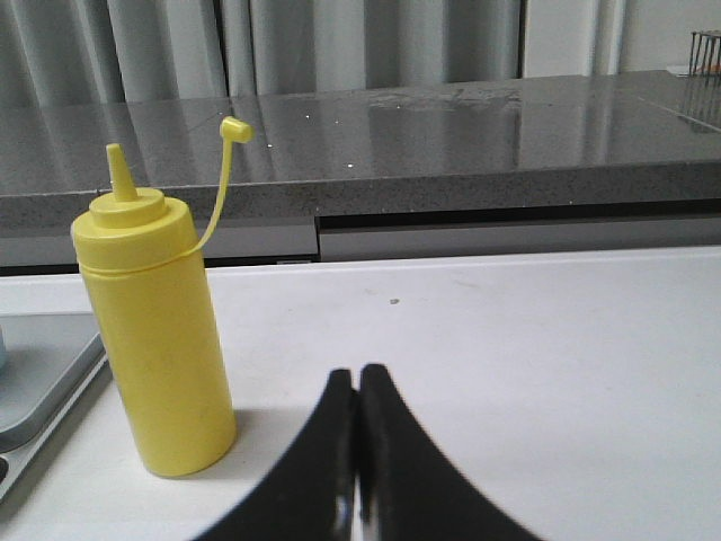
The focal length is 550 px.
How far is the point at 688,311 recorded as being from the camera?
47.7 cm

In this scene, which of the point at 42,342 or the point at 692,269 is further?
the point at 692,269

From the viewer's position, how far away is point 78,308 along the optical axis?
564mm

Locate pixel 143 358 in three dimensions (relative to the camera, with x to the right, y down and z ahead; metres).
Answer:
(-0.119, 0.056, 0.311)

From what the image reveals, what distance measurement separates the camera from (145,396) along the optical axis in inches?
12.71

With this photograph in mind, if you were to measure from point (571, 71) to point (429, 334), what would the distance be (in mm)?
838

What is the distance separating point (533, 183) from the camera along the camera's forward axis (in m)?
0.56

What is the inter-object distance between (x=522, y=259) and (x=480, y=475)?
301 mm

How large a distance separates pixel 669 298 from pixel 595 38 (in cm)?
73.7

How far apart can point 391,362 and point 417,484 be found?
0.37m

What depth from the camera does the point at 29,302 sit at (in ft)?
1.91

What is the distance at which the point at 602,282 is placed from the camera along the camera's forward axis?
1.742 feet

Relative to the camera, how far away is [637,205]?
59.3 centimetres

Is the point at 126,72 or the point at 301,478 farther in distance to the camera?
the point at 126,72

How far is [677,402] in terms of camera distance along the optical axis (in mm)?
378

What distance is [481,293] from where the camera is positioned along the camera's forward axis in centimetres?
53.1

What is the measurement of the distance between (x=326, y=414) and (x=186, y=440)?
28.1cm

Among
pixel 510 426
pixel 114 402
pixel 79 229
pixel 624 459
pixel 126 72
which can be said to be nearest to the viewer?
pixel 79 229

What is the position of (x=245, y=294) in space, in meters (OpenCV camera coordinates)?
(-0.114, 0.038, 0.564)

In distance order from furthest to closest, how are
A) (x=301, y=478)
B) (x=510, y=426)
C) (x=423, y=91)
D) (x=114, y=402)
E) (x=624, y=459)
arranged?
(x=423, y=91) → (x=114, y=402) → (x=510, y=426) → (x=624, y=459) → (x=301, y=478)

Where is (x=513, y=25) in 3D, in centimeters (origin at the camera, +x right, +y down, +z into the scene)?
(30.2, -44.9, 108.2)

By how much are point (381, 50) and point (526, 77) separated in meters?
0.30

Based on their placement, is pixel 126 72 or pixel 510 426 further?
pixel 126 72
